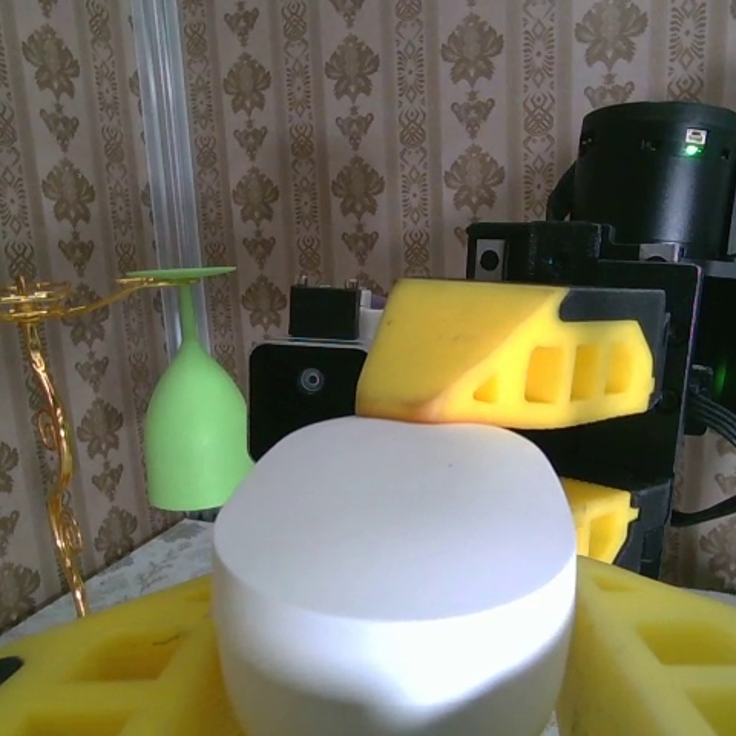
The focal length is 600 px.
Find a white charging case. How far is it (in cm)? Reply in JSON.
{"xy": [394, 574], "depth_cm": 5.5}
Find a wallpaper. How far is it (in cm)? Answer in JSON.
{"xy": [364, 129], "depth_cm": 69.8}
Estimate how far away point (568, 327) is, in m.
0.104
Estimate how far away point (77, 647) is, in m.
0.066
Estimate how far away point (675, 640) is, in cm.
7.0
